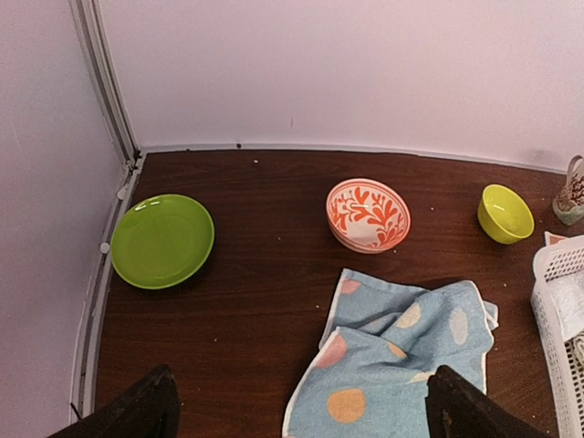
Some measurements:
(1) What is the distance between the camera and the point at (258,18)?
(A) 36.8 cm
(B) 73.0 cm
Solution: A
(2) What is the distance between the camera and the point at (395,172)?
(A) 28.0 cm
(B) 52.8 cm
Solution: B
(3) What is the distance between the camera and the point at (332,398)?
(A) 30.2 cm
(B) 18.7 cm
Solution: A
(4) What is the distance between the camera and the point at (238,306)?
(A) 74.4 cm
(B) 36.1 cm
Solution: B
